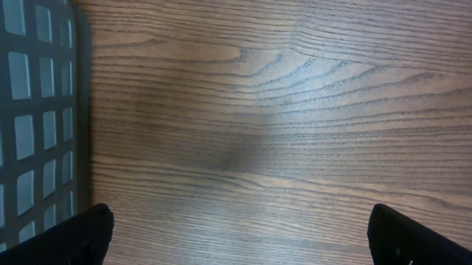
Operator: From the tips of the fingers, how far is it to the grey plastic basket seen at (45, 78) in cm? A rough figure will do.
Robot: approx 16 centimetres
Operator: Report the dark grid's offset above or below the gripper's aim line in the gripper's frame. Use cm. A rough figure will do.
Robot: Go 6 centimetres up.
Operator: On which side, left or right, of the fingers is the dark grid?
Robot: It's left for the dark grid.
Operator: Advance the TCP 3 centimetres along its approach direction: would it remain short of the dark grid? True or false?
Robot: True.
